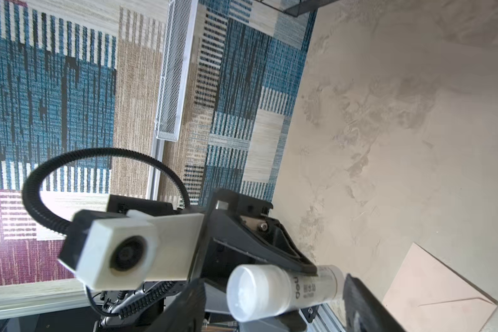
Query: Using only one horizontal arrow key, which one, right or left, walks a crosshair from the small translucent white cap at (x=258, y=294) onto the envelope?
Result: Right
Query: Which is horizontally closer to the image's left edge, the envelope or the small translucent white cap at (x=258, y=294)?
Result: The small translucent white cap
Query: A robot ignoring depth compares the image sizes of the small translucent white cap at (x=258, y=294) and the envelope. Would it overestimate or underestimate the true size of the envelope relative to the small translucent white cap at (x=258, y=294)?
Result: Underestimate
